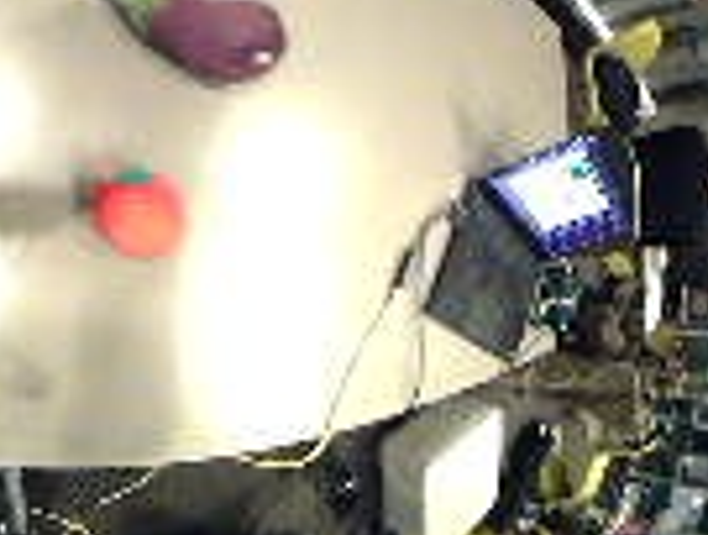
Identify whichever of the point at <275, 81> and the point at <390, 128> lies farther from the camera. I'd go with the point at <390, 128>.
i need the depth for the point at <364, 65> Maybe 51.3 centimetres.
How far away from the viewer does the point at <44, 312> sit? That's 30.6 centimetres.
